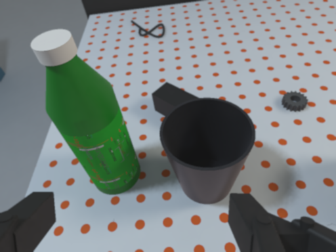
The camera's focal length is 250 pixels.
**the depth at the gear @ (296,104) (millimetres)? No need to be exact. Answer in JSON.**
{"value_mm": 362}

**the depth at the bottle @ (86,114) (millimetres)? No need to be exact. Answer in JSON.**
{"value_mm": 212}

**the depth at the block @ (169,98) (millimetres)? No need to be exact. Answer in JSON.**
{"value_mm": 365}

**the depth at the cup @ (207,146) (millimetres)? No need to be exact. Answer in JSON.**
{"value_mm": 312}

**the depth at the spot at (324,210) (millimetres)? No need to be exact. Answer in JSON.**
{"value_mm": 274}

